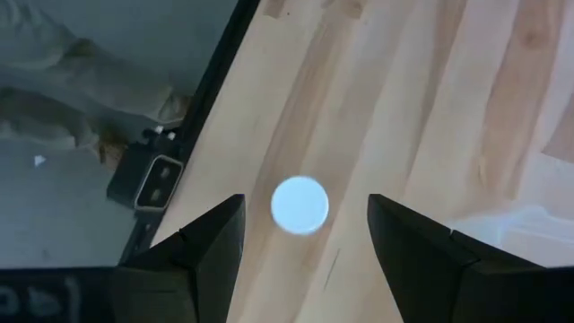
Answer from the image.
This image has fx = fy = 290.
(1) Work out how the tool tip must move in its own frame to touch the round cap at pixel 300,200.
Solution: 1 millimetre to the left, 32 millimetres down and 68 millimetres forward
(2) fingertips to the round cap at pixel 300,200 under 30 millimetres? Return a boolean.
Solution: False
